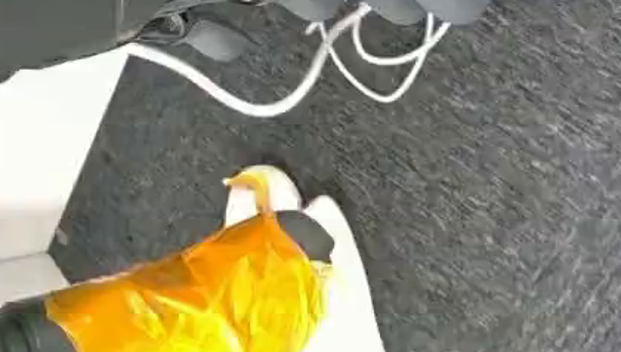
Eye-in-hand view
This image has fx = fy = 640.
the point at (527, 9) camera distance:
644 mm
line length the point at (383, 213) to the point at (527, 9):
273 mm
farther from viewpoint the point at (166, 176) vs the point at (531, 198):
The point at (166, 176)
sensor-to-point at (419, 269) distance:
710 mm
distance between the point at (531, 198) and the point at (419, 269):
150 mm
